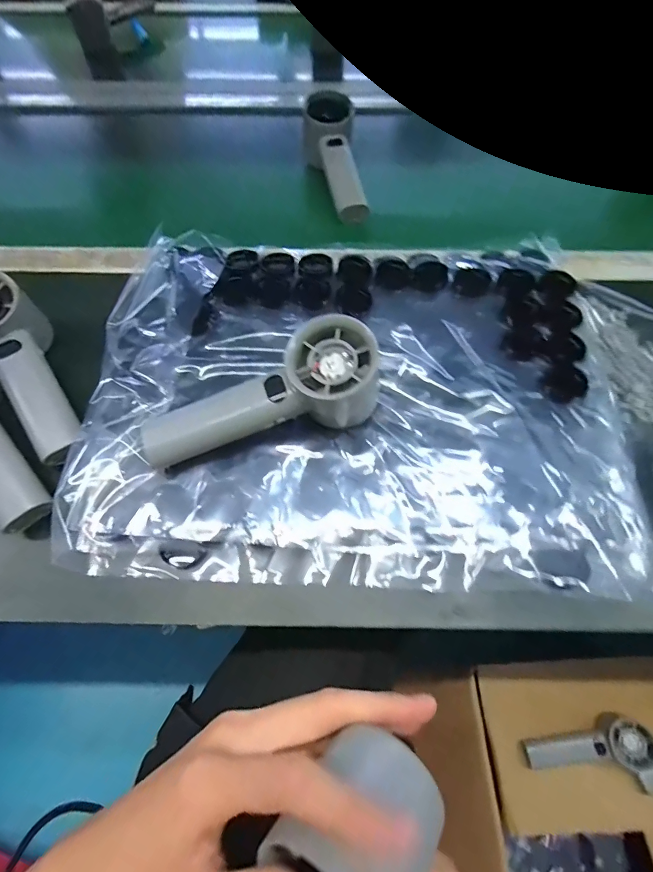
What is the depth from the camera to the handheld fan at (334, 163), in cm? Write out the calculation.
Edge pixels: (323, 90), (342, 221)
Physical size across the line of sight ≈ 15.1 cm
Size in pixels = √((342 − 323)² + (221 − 90)²) = 132 px
Focal length ≈ 410 px
Depth = focal length × physical size / size in pixels = 410 × 15.1 / 132 = 46.9 cm
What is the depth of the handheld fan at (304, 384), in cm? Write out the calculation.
Edge pixels: (144, 424), (379, 372)
Physical size across the line of sight ≈ 15.2 cm
Size in pixels = √((379 − 144)² + (424 − 372)²) = 241 px
Depth = focal length × physical size / size in pixels = 410 × 15.2 / 241 = 25.9 cm
